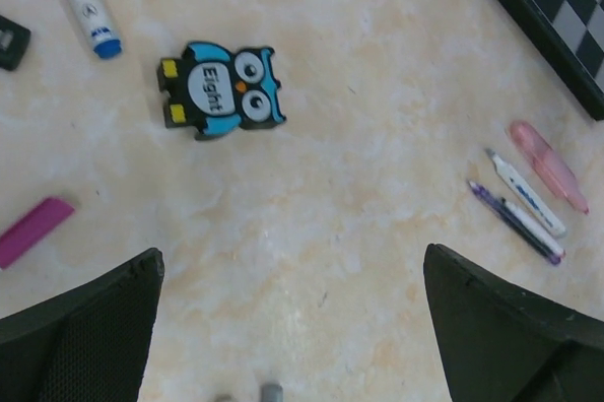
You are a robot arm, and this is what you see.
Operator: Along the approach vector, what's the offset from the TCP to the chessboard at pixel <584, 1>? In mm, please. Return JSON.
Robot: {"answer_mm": 325}
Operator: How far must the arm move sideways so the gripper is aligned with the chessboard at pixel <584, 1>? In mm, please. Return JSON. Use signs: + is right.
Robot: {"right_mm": 271}
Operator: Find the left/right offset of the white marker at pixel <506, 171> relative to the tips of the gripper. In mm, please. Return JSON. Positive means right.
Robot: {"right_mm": 173}
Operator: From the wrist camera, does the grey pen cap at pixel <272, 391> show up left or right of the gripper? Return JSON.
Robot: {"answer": "left"}
